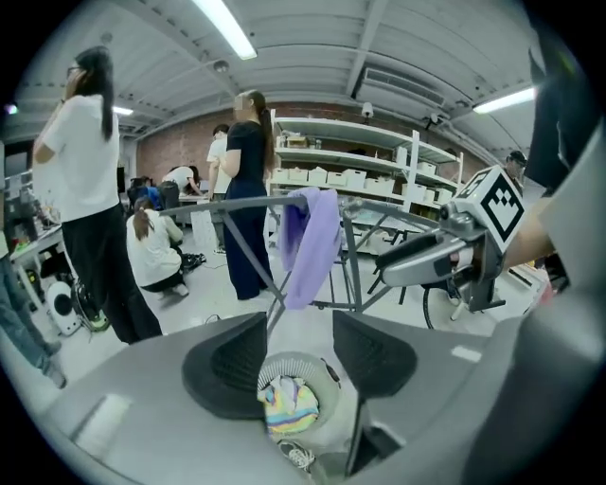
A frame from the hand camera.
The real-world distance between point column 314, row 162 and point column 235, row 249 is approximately 202.6 centimeters.
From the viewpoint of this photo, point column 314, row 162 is 222.7 centimeters away.
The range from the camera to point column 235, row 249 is 92.7 centimeters.
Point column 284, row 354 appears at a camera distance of 49.2 centimeters.
